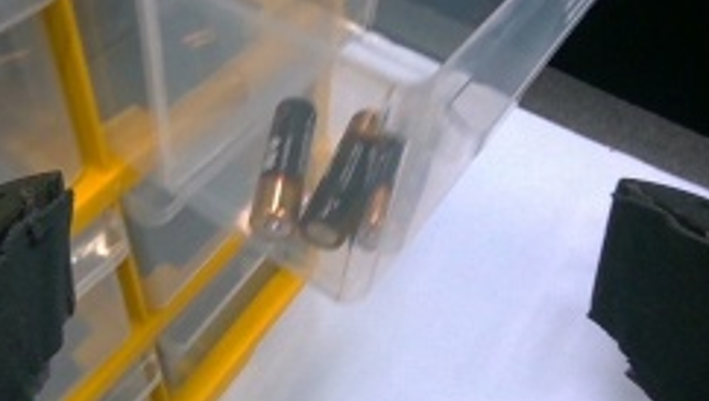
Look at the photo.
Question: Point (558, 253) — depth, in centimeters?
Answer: Roughly 47.8 centimeters

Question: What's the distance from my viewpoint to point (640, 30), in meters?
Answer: Roughly 1.252 meters

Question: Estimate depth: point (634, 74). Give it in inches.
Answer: Roughly 52.0 inches

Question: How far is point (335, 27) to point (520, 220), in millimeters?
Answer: Roughly 303 millimeters

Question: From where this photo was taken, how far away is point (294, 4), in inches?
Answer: Roughly 7.7 inches

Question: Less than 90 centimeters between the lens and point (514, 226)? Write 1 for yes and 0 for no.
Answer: 1

